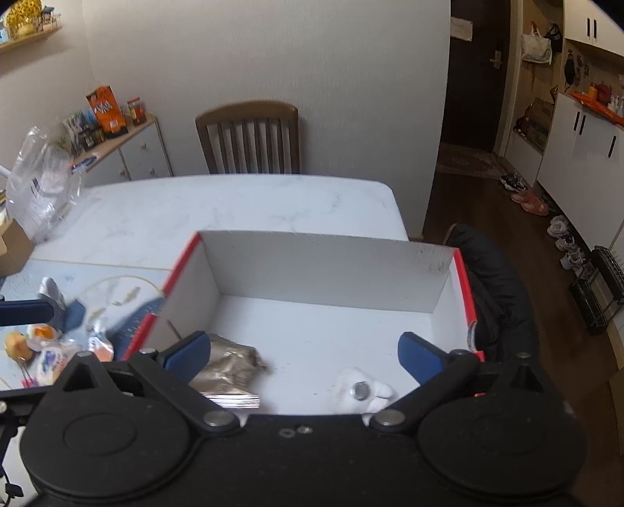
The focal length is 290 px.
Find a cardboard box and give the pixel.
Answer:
(12, 250)

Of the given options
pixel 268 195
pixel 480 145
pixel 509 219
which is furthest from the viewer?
pixel 480 145

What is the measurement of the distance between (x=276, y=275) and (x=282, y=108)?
934 millimetres

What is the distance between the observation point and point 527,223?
5.385 feet

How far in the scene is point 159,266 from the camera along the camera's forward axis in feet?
1.416

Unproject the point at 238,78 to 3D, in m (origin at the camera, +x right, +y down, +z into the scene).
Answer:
(-0.276, -0.778, 0.995)

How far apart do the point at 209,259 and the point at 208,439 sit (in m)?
0.303

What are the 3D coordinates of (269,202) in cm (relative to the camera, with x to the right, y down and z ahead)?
(-6.7, -12.0, 53.3)

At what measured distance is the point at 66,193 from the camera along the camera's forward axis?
0.621 metres

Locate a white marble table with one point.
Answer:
[234, 207]

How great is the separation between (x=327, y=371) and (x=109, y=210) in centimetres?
62.9

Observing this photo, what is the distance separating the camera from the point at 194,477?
0.120 feet

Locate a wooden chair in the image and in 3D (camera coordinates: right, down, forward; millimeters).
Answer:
(250, 137), at (-245, -575, 1186)

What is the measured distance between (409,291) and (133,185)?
716mm

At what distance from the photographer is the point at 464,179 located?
81.01 inches

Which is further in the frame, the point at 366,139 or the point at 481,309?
the point at 366,139

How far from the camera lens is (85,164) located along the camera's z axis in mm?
801

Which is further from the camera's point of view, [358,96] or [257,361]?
[358,96]

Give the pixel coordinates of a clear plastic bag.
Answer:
[39, 183]

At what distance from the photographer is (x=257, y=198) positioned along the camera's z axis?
1.795 feet

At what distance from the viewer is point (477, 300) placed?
0.329 meters
